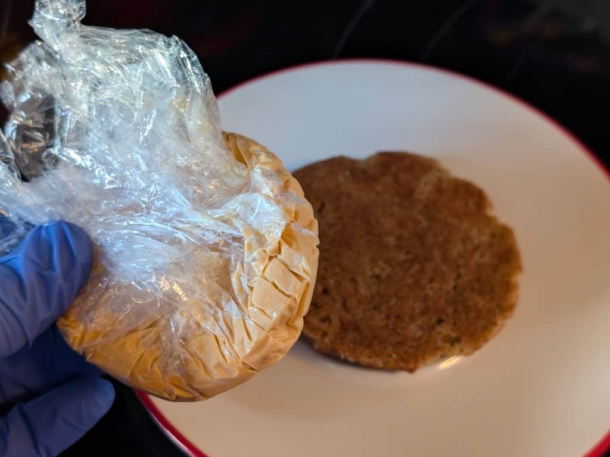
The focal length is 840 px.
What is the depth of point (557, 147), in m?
0.377
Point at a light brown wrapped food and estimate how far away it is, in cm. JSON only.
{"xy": [217, 322], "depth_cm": 26.1}
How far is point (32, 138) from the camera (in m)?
0.274
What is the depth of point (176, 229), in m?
0.268
